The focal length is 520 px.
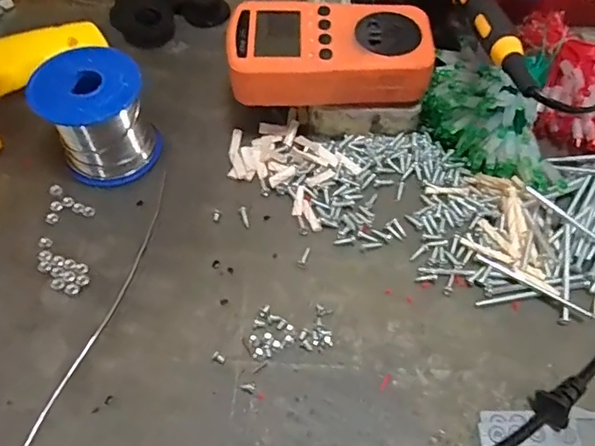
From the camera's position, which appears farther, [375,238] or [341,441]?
[375,238]

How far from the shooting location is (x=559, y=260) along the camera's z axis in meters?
0.314

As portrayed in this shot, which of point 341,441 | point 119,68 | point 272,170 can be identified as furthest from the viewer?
point 272,170

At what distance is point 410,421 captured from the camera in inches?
10.70

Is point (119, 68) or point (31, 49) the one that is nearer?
point (119, 68)

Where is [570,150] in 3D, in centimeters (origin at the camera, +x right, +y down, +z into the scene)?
(19.4, -5.1, 36.5)

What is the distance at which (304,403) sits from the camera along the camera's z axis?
27.6 cm

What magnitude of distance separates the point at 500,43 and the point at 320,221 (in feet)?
0.479

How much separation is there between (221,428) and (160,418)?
0.033 metres

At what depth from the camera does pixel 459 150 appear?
350mm

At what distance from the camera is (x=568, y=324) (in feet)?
0.986

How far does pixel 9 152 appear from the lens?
0.363m

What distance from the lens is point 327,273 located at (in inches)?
12.49

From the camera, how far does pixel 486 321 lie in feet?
0.987

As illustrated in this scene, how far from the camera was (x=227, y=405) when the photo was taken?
10.79 inches

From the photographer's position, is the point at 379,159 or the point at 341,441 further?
the point at 379,159

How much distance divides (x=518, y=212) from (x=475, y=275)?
0.052 m

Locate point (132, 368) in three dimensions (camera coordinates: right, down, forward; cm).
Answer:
(-8.8, 7.9, 28.5)

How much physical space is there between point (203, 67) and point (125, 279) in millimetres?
187

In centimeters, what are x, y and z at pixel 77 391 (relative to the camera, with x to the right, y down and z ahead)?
(-11.4, 8.8, 27.7)

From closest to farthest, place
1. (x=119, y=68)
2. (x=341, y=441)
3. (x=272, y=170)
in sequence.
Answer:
(x=341, y=441)
(x=119, y=68)
(x=272, y=170)

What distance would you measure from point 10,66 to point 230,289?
0.218 m

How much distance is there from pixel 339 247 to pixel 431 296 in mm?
64
